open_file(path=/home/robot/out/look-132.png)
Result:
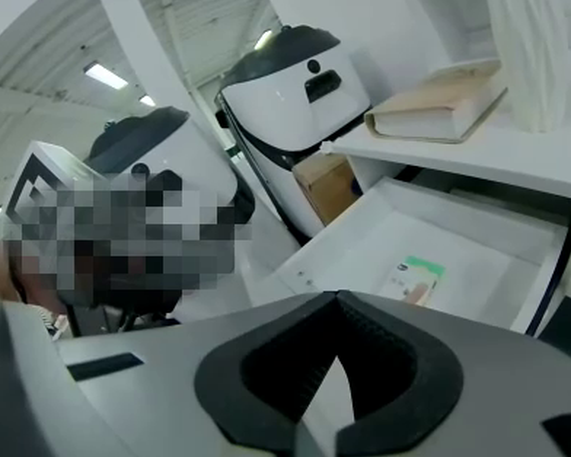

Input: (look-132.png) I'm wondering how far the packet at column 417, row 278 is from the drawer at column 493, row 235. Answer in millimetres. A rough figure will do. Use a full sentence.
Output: The estimated distance from the packet at column 417, row 278 to the drawer at column 493, row 235 is 135 mm.
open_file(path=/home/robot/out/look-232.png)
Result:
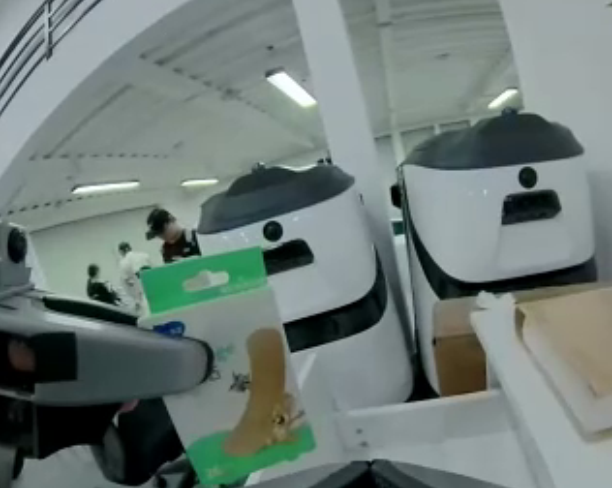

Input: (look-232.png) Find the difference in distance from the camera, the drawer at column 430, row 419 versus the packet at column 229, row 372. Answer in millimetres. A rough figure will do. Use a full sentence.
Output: Along the optical axis, the drawer at column 430, row 419 is offset behind the packet at column 229, row 372 by 199 mm.
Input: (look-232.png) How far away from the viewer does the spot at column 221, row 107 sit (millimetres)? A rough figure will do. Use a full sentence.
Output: From the lens, the spot at column 221, row 107 is about 3636 mm away.
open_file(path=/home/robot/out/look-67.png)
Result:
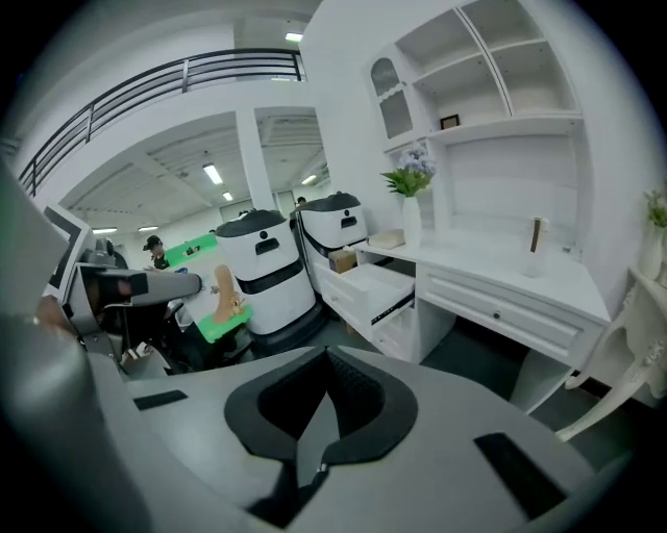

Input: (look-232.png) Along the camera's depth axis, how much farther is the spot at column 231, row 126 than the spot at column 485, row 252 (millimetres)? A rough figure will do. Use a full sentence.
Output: The range offset of the spot at column 231, row 126 beyond the spot at column 485, row 252 is 3649 mm.
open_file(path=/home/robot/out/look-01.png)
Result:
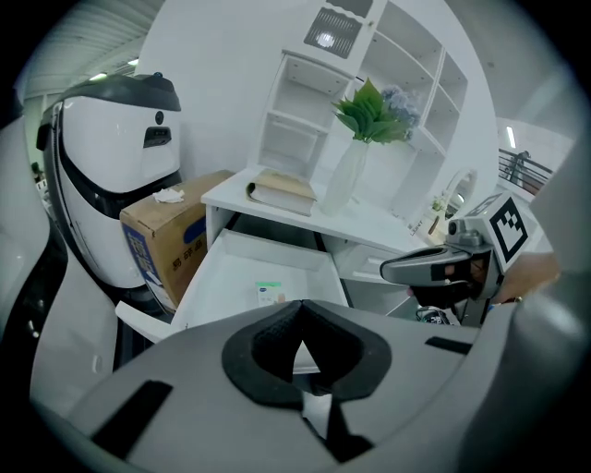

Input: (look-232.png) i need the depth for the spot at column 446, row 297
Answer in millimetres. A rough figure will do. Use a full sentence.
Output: From where the picture was taken, the spot at column 446, row 297 is about 732 mm away.
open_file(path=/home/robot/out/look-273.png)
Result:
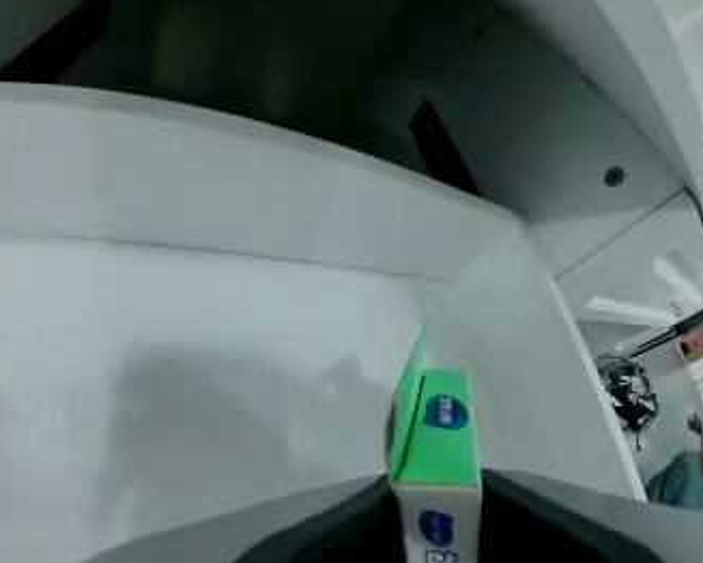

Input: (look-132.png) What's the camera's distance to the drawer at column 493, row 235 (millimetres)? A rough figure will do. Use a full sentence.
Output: Relative to the camera, the drawer at column 493, row 235 sits at a depth of 236 mm.
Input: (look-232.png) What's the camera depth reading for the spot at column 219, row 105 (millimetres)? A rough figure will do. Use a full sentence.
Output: Along the camera's viewing axis, the spot at column 219, row 105 is 3574 mm out.
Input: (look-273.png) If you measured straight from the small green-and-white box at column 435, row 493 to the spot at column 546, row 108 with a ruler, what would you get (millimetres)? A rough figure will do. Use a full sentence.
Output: The actual distance between the small green-and-white box at column 435, row 493 and the spot at column 546, row 108 is close to 287 mm.
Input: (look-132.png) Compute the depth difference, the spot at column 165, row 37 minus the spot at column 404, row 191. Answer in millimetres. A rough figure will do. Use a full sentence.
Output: Measured from the camera, the spot at column 165, row 37 sits behind the spot at column 404, row 191 by 1967 mm.
